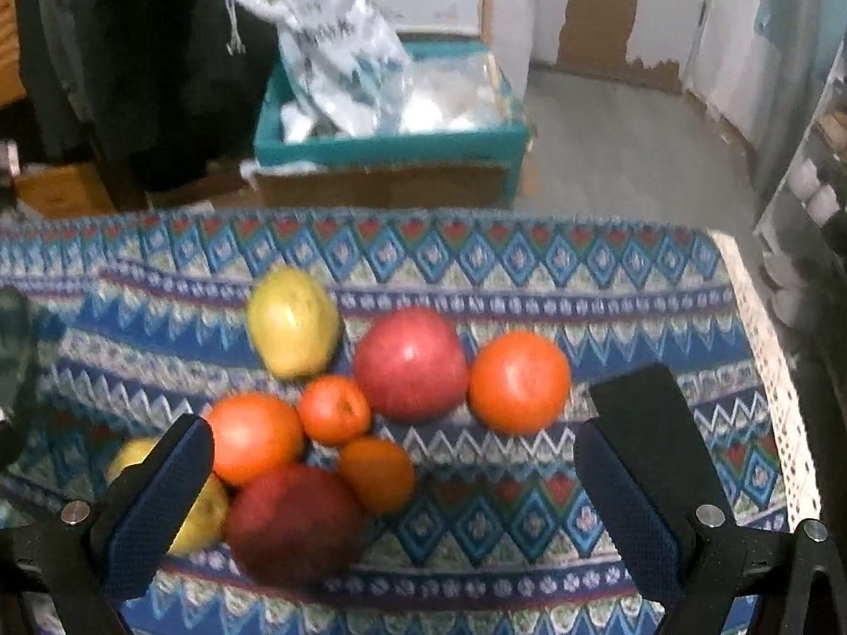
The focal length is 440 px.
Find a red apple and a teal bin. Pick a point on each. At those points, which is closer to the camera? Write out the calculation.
Red apple: at (411, 366), depth ≈ 24.5 cm
Teal bin: at (502, 144), depth ≈ 52.4 cm
Comparison: 24.5 < 52.4
Closer to the camera: red apple
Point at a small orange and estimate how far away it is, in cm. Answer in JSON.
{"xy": [379, 472], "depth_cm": 23.2}
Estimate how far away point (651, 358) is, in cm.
29.9
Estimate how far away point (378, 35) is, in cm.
58.9
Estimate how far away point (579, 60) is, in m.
1.414
